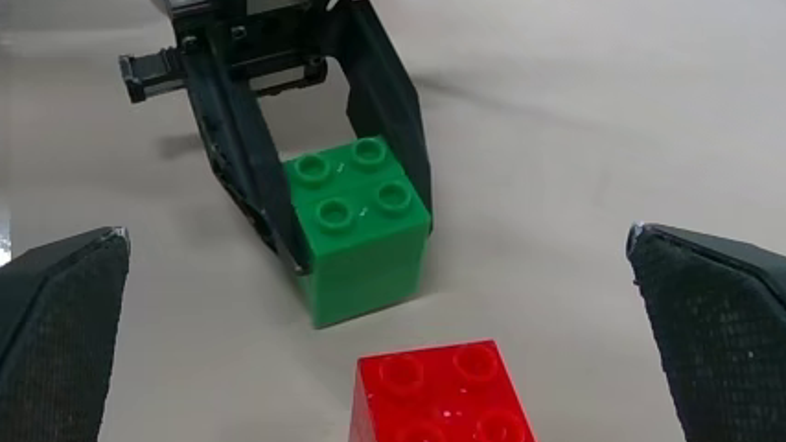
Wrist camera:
Question: What is the maximum extent of the green cube in centimeters?
Answer: 4.5 cm

Question: Give me the width of the green cube, please. Measure in centimeters.
Answer: 3.1 cm

Question: what depth is the green cube at
Measure in centimeters.
Answer: 18.0 cm

